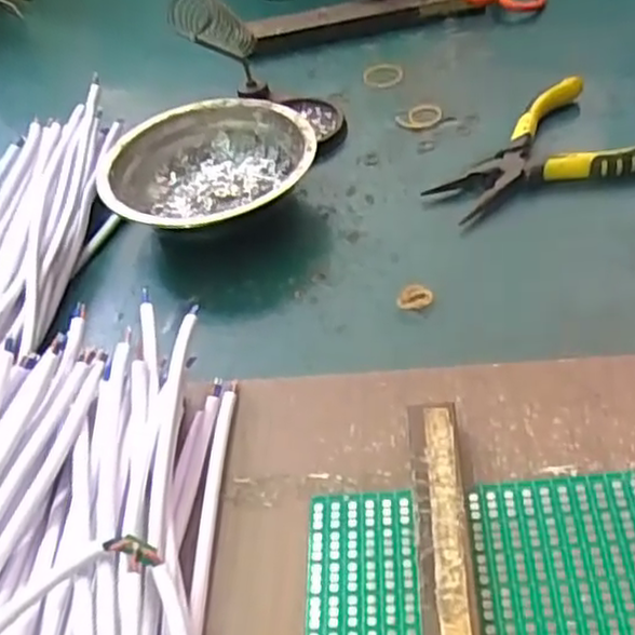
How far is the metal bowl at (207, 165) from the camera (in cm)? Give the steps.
Edge pixels: (98, 196), (312, 128)
Actual span ≈ 13.9 cm
Span in the image = √((312 − 98)² + (196 − 128)²) = 225 px
Focal length ≈ 740 px
Distance from the camera = focal length × actual span / span in the image = 740 × 13.9 / 225 = 45.7 cm
